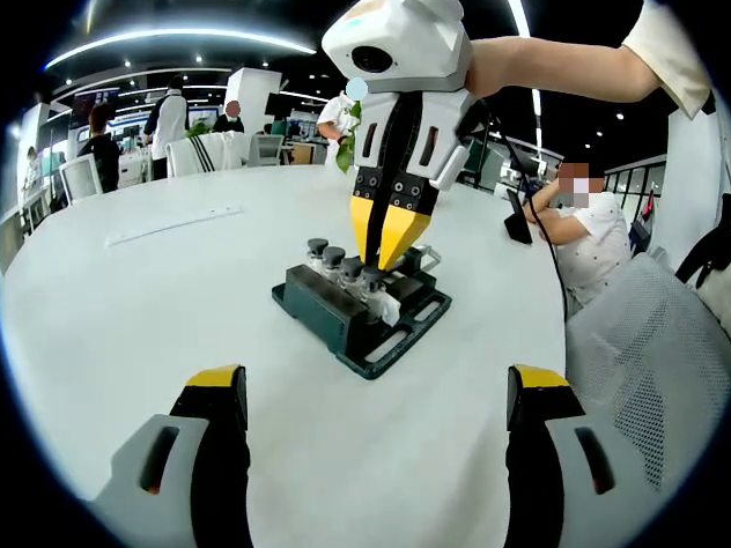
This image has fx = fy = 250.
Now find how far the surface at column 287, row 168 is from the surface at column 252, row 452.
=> The vector from the surface at column 252, row 452 to the surface at column 287, row 168 has a length of 115.8 centimetres.
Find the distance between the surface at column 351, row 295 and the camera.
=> The surface at column 351, row 295 lies at roughly 19.1 centimetres from the camera.
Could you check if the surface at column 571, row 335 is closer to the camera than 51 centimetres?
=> yep
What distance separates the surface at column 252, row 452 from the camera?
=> In camera coordinates, the surface at column 252, row 452 has a depth of 10.5 centimetres.
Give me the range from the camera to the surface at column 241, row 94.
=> The distance between the lens and the surface at column 241, row 94 is 346.1 centimetres.
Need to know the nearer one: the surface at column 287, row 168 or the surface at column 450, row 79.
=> The surface at column 287, row 168 and the surface at column 450, row 79 differ in depth, and the closer of them is the surface at column 450, row 79.
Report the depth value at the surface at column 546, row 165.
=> The depth of the surface at column 546, row 165 is 393.5 centimetres.
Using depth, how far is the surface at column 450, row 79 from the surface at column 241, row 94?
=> Going straight from the surface at column 450, row 79 to the surface at column 241, row 94 covers 545.2 centimetres.
